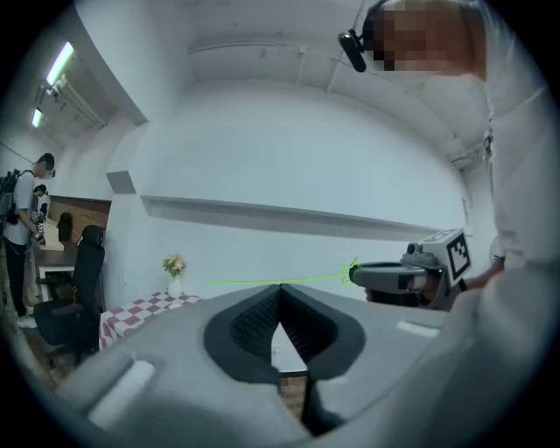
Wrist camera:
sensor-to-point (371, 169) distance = 94.9 centimeters
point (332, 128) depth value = 97.9 centimeters
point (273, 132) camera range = 92.9 centimeters
